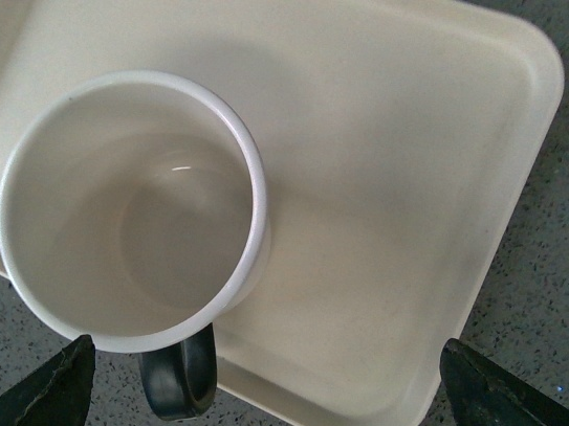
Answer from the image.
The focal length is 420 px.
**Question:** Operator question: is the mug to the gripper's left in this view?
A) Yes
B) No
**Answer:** A) Yes

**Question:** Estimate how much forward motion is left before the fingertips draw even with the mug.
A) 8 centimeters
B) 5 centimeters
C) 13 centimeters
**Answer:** C) 13 centimeters

